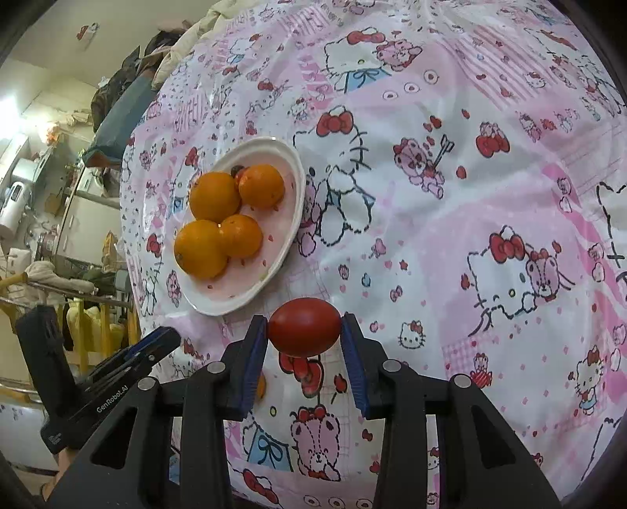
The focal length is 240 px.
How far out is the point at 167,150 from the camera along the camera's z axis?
413 millimetres

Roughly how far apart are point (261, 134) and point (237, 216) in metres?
0.123

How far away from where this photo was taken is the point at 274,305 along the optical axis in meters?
0.204

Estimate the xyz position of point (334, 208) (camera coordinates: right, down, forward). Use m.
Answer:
(0.024, -0.041, 0.184)

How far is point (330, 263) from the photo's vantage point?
173 mm

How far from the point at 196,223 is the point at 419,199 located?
0.678ft

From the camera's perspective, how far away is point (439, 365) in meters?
0.110

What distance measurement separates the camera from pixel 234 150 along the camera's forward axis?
265 mm

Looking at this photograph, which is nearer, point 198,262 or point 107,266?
point 198,262

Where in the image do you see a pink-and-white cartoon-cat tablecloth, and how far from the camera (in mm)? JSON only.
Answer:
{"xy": [451, 219], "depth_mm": 138}

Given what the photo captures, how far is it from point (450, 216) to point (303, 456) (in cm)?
20.5

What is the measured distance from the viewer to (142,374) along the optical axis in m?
0.152

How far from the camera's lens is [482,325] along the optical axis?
0.348 feet

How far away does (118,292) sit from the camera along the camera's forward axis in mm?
1634

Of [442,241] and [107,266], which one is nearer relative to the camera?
[442,241]

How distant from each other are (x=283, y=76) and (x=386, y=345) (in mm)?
354

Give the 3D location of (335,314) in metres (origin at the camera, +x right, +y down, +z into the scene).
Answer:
(0.015, 0.026, 0.117)

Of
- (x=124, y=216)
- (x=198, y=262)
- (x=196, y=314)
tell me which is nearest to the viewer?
(x=198, y=262)

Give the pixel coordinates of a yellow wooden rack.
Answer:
(82, 325)
